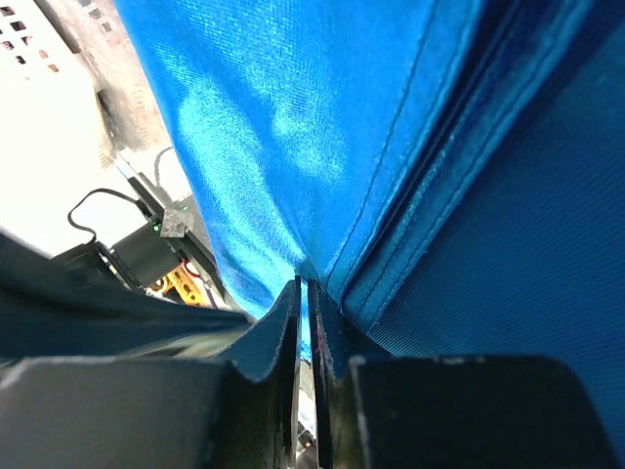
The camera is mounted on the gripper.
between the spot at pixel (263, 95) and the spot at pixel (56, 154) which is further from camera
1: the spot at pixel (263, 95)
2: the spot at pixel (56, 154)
2: the spot at pixel (56, 154)
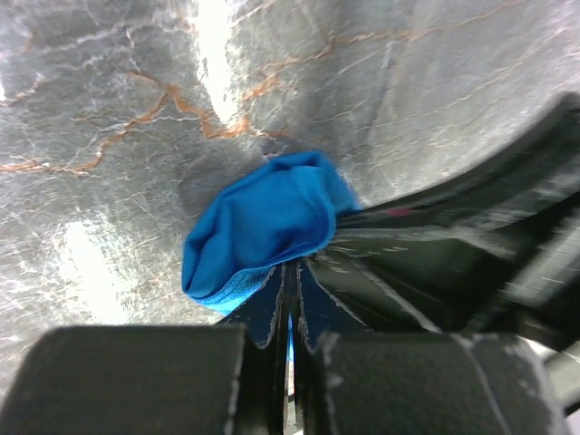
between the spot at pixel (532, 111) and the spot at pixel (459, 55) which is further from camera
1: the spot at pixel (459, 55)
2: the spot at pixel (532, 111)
2: the spot at pixel (532, 111)
